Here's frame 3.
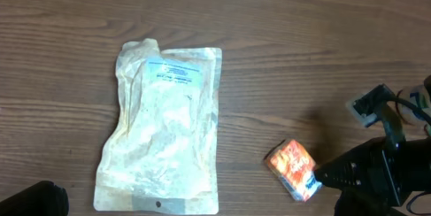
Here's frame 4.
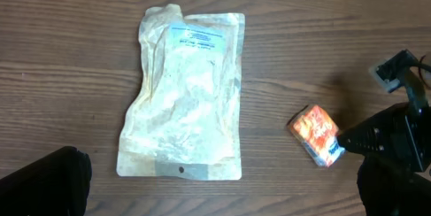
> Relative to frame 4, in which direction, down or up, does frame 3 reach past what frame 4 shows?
Up.
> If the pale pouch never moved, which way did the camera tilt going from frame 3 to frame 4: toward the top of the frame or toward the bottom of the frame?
Toward the bottom of the frame.
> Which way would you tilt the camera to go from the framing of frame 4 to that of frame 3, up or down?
Up.
